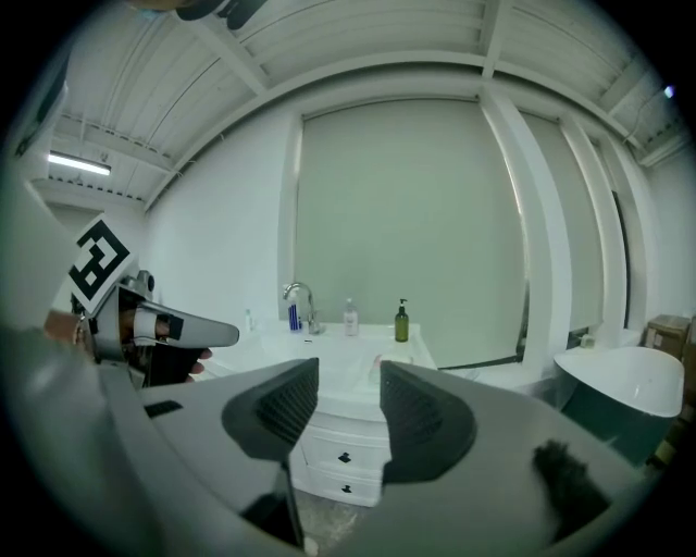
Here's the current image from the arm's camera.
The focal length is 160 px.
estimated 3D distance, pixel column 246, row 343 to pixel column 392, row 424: 84cm
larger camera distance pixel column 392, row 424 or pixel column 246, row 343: pixel column 246, row 343
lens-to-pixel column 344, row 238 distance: 102cm
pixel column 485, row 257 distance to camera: 83cm
